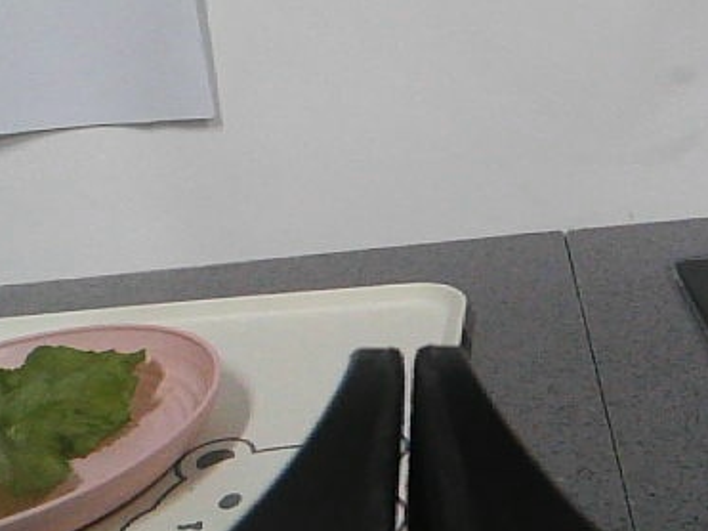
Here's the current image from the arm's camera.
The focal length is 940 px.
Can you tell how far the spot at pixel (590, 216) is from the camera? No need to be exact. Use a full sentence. Relative to the camera, the spot at pixel (590, 216) sits at a depth of 69 cm.
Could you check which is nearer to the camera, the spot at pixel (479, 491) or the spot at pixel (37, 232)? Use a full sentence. In the depth comparison of the spot at pixel (479, 491) and the spot at pixel (37, 232), the closer one is the spot at pixel (479, 491).
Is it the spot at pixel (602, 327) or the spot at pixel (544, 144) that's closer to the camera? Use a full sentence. Depth-wise, of the spot at pixel (602, 327) and the spot at pixel (544, 144), the nearer is the spot at pixel (602, 327).
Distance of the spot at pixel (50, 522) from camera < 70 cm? yes
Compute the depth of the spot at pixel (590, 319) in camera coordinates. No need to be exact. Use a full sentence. The camera sees the spot at pixel (590, 319) at a depth of 53 cm.
